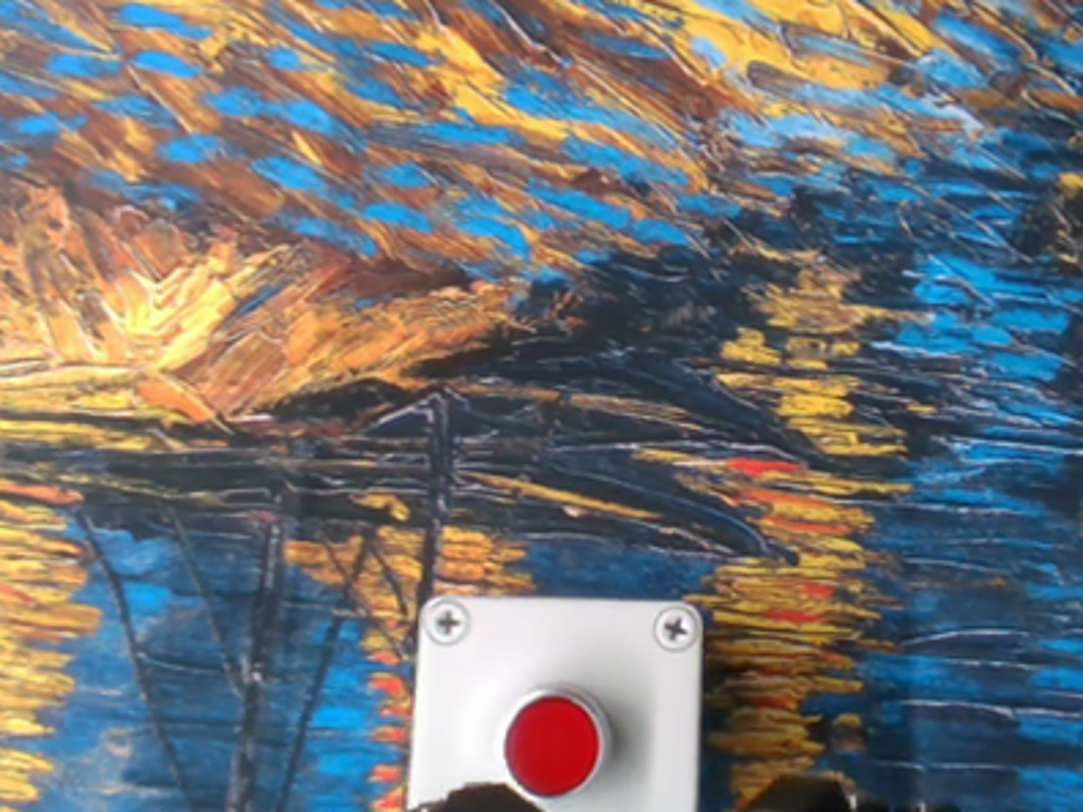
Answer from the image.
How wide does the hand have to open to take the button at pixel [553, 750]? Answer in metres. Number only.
0.023

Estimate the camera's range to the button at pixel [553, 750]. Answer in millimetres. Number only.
284

